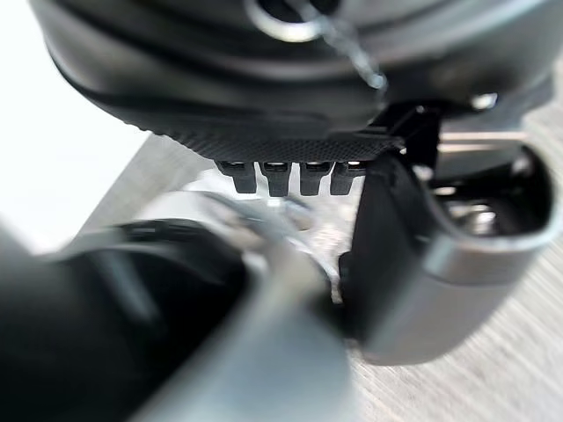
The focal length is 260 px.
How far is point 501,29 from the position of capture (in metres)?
0.038

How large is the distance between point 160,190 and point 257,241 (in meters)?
0.667

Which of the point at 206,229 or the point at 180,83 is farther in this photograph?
the point at 206,229

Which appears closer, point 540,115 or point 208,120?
point 208,120

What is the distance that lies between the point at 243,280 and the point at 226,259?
0.011 m

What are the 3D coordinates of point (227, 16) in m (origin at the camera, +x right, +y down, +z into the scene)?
(-0.010, -0.032, 0.040)

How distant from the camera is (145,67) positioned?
0.152ft

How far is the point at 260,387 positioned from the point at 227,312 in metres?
0.021

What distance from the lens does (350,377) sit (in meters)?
0.080

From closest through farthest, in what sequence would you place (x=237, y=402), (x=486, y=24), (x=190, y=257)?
(x=486, y=24) → (x=237, y=402) → (x=190, y=257)

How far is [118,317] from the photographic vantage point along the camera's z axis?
0.220 feet

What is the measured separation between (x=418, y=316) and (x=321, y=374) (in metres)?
0.032

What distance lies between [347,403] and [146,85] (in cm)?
9.3

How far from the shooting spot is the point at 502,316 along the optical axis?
0.609 m

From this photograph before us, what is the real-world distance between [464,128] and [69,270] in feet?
0.316

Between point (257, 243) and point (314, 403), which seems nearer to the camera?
point (314, 403)

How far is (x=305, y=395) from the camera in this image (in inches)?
2.80

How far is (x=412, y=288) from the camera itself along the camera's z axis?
5.5 centimetres

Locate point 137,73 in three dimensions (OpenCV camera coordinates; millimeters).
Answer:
(-28, -27, 47)

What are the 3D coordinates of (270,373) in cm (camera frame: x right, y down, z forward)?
(-0.6, 3.8, 6.8)

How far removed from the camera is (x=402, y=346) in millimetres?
74

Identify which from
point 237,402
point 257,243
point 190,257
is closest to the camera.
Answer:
point 237,402

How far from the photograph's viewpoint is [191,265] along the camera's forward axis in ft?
0.273
